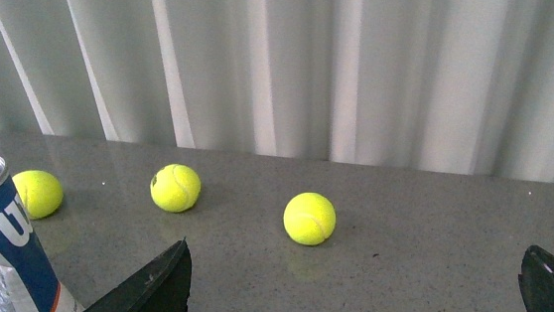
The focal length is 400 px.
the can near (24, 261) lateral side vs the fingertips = left
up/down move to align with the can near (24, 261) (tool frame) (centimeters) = 12.4 down
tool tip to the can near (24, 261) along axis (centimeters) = 12.5
